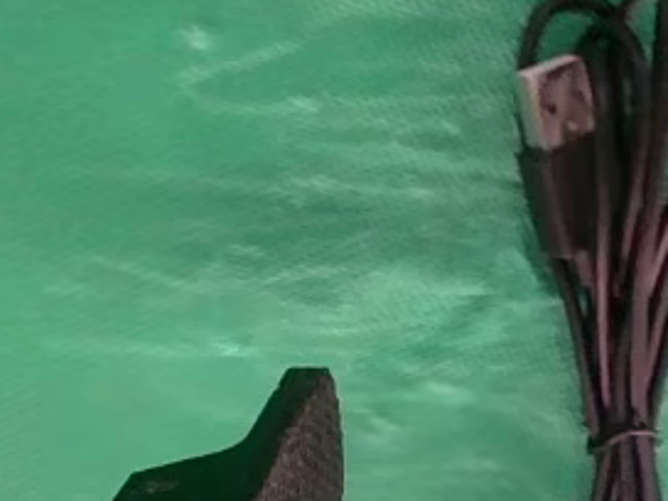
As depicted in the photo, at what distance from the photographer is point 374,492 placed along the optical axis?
0.632ft

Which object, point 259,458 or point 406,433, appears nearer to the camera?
point 259,458

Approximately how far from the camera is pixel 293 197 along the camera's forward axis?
178mm

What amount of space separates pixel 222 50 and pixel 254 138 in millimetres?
14

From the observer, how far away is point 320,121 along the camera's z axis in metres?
0.175

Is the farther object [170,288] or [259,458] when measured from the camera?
[170,288]

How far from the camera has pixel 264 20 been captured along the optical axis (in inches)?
6.74

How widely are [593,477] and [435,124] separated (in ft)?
0.229

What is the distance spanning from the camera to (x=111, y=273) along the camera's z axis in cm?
18.2

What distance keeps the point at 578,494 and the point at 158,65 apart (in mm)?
102

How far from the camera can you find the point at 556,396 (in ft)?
0.616

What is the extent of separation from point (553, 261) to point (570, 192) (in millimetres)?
14

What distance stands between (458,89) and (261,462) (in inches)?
2.94

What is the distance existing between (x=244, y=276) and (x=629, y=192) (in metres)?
0.064

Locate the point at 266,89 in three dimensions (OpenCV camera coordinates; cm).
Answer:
(-0.9, -2.4, 17.4)

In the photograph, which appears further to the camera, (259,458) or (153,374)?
(153,374)

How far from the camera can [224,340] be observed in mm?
185

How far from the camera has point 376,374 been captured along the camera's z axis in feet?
0.613

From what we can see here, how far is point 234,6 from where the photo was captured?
0.560 feet

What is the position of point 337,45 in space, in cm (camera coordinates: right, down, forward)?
(0.1, -3.1, 17.2)

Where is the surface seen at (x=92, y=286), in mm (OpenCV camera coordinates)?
(-36, 6, 182)
